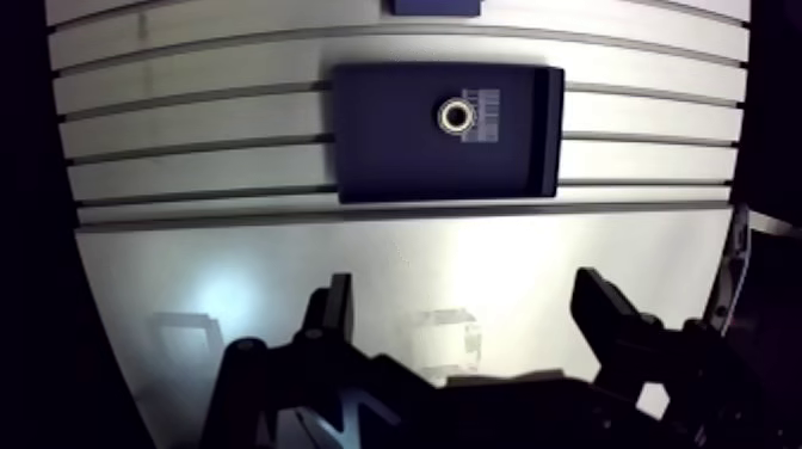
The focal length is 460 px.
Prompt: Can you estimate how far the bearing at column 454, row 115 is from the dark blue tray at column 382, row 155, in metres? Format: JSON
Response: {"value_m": 0.077}

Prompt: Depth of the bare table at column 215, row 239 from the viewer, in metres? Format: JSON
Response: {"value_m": 0.447}

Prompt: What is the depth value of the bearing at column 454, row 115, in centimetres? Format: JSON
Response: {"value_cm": 41.1}

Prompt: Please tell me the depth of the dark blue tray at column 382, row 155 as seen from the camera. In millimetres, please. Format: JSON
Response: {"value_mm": 428}

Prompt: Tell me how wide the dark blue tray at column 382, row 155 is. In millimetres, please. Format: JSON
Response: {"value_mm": 131}

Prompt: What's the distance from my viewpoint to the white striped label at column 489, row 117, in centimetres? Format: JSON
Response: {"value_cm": 41.6}

